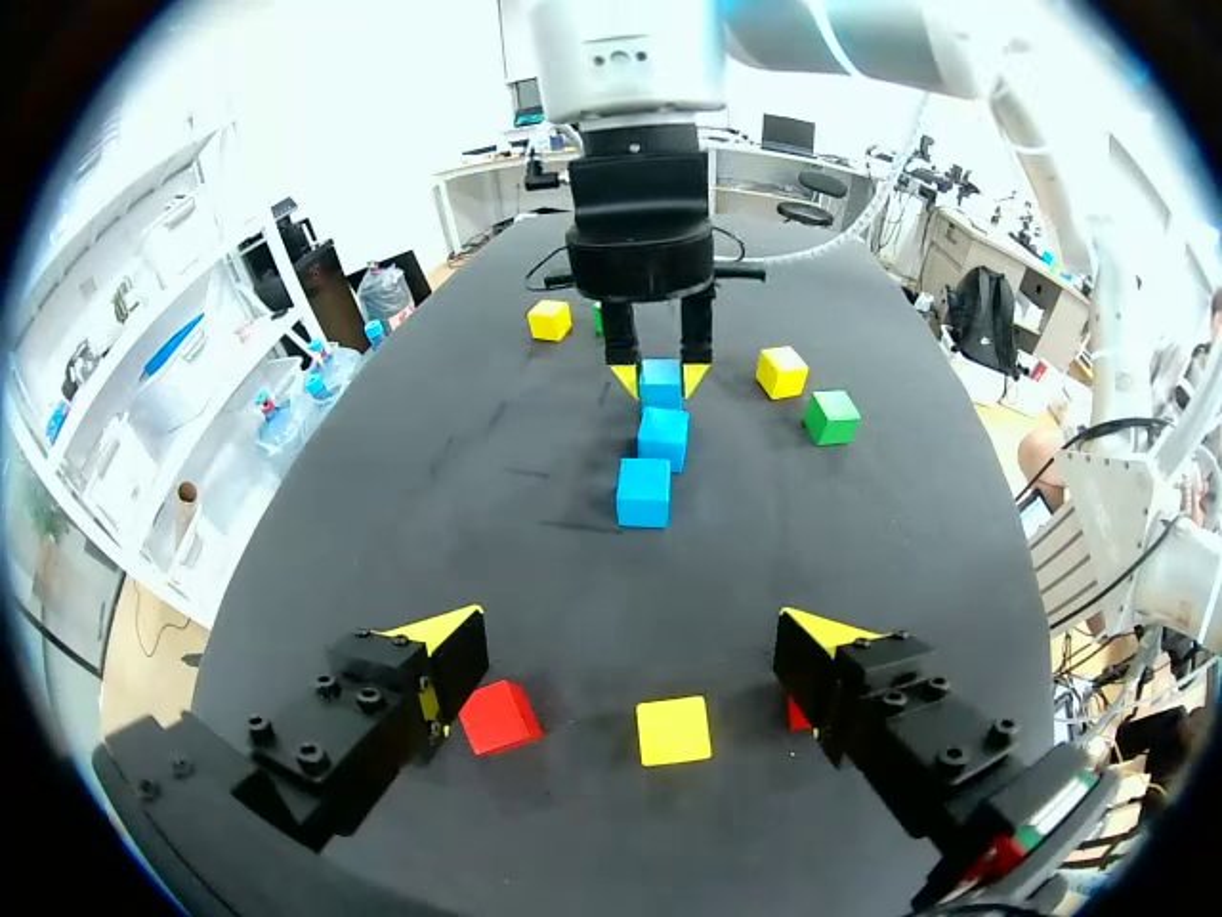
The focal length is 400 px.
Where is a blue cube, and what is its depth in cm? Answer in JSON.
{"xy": [642, 495], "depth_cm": 22.6}
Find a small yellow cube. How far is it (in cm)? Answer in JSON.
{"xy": [548, 316], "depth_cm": 35.6}
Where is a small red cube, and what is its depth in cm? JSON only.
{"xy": [499, 717], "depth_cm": 15.1}
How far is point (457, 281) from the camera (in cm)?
50.4
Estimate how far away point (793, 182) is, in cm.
210.2
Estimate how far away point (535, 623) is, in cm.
21.0
